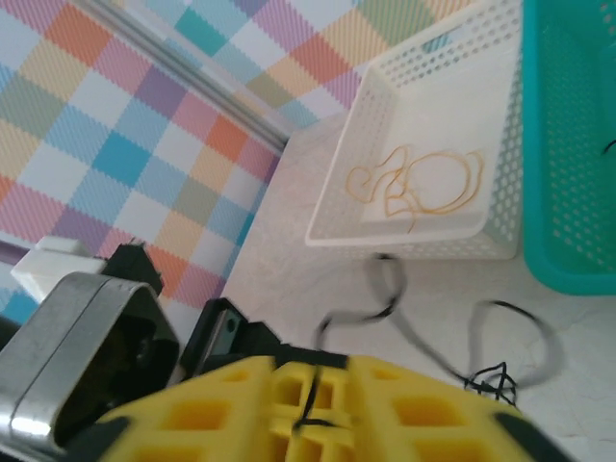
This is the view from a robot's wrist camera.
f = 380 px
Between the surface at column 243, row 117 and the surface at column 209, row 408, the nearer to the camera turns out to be the surface at column 209, row 408.
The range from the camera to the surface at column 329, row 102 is 30.6 inches.
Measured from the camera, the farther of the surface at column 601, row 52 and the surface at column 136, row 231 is the surface at column 136, row 231.
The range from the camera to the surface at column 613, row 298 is 11.7 inches.
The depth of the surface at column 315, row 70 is 27.8 inches.
